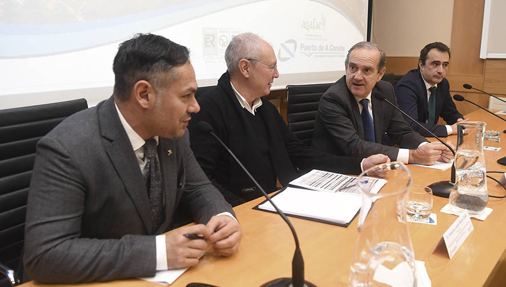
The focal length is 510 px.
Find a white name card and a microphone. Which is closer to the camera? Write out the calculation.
White name card: pixel (456, 234), depth ≈ 145.6 cm
Microphone: pixel (440, 184), depth ≈ 185.8 cm
Compare the depths: 145.6 < 185.8
Answer: white name card
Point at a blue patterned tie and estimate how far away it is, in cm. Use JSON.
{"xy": [154, 183], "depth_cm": 158.1}
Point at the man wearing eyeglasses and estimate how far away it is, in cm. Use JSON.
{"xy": [255, 129], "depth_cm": 241.8}
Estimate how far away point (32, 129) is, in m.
1.78
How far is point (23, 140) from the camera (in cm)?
176.0
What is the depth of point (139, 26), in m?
2.58
